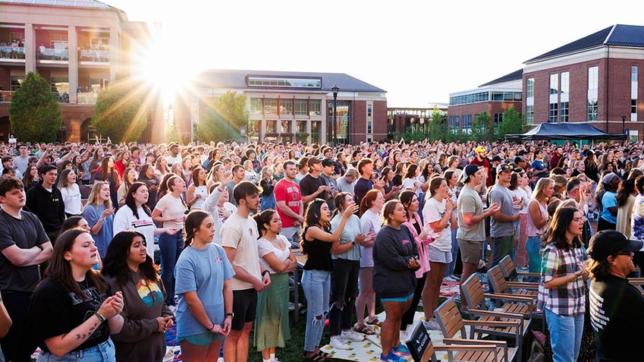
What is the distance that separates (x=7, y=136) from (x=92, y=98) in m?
7.53

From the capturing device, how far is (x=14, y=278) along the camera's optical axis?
6111 millimetres

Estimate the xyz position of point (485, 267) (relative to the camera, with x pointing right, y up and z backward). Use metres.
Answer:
(3.16, -1.68, -11.76)

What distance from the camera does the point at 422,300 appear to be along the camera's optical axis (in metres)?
9.06

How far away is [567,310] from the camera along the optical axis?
18.6 ft

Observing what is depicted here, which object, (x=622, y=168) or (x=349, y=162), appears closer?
(x=349, y=162)

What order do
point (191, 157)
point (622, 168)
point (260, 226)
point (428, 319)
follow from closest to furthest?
point (260, 226) < point (428, 319) < point (191, 157) < point (622, 168)

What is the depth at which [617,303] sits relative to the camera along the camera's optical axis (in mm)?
4229

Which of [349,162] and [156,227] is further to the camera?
[349,162]

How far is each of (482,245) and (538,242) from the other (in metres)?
0.96

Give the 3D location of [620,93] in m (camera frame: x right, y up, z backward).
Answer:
(33.63, 9.82, -67.82)

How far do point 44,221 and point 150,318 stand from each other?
4.76m

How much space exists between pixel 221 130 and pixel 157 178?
1808 inches

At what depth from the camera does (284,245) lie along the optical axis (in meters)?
6.95

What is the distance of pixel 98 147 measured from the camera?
20.2 metres

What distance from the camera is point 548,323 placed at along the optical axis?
19.2 feet

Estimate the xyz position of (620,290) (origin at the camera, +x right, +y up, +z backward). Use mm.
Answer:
(2113, -775, -4256)

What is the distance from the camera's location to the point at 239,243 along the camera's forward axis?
20.7ft

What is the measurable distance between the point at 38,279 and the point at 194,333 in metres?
1.97

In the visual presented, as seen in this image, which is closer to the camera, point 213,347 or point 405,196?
point 213,347

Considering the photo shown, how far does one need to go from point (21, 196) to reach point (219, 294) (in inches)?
91.0

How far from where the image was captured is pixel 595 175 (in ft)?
57.3

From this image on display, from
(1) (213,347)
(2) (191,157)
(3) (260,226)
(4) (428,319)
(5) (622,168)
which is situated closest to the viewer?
(1) (213,347)
